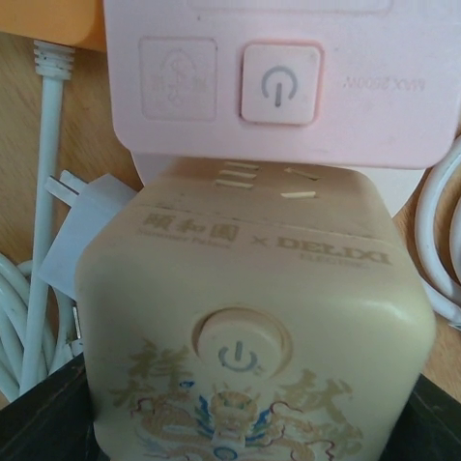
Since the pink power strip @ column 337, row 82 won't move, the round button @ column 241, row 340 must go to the right in the image to meet it.
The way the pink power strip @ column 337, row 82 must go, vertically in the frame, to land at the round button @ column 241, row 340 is down.
